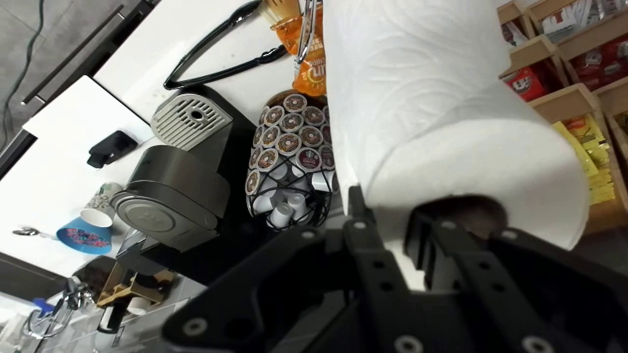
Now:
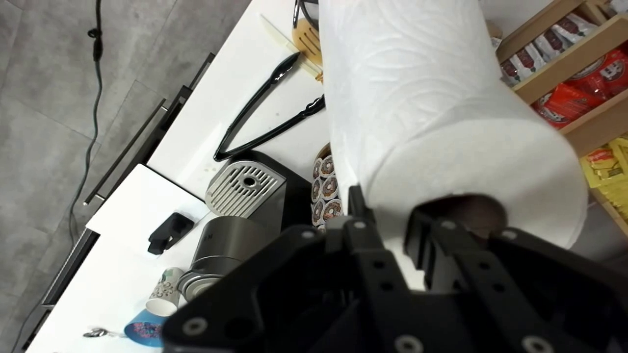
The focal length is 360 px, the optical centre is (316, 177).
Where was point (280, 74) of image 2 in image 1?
[240, 18]
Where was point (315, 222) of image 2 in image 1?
[251, 165]
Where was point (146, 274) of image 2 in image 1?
[85, 184]
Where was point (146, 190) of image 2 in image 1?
[90, 103]
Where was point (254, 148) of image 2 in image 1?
[206, 83]
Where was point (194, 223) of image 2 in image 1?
[137, 144]
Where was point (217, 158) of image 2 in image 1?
[167, 86]
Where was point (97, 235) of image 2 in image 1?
[34, 138]
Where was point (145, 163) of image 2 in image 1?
[92, 75]
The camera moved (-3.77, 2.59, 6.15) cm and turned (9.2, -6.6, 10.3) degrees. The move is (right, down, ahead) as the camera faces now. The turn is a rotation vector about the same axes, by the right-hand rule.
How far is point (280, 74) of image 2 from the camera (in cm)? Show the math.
In image 1: (240, 18)
Lens distortion: small
Without the rotation = (240, 18) rotated by (-9.2, 6.6, -10.3) degrees = (265, 96)
Shift in y = 96 − 74 = 22 px
Pixels from centre = 96 − 177 = -81 px
Depth = (focal length × move down − pixels from centre × move ahead) ÷ shift = (360 × 2.59 − (-81) × 6.15) ÷ 22 = (932.4 − (-498.15)) ÷ 22 = 1430.55 ÷ 22 = 65.0 cm
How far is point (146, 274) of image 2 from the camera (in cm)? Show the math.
In image 1: (85, 184)
Lens distortion: small
Without the rotation = (85, 184) rotated by (-9.2, 6.6, -10.3) degrees = (145, 276)
Shift in y = 276 − 274 = 2 px, too small to triangulate
Depth by eye ≈ 108.7 cm
